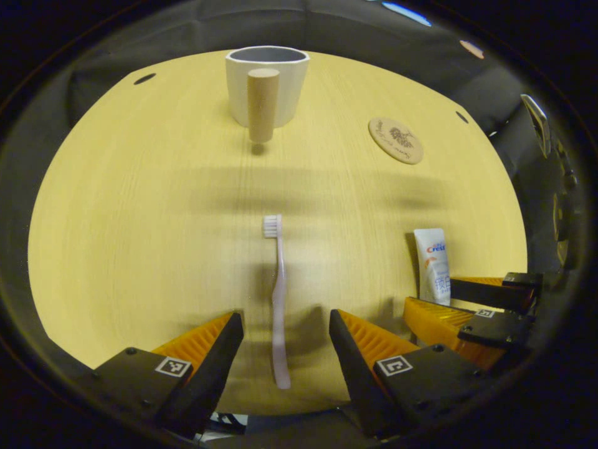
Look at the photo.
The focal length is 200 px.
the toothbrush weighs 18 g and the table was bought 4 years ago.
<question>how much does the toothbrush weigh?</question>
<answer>18 g</answer>
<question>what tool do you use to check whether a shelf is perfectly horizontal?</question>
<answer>a spirit level</answer>
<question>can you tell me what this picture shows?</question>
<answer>a fisheye view of a light wooden table with a toothbrush, a mug, a coaster and a small tube on it, with black and orange gripper fingers along the bottom.</answer>
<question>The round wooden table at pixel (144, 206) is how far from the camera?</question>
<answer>About 6.0 inches</answer>
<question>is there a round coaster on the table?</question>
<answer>yes, there is</answer>
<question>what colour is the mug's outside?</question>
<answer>white</answer>
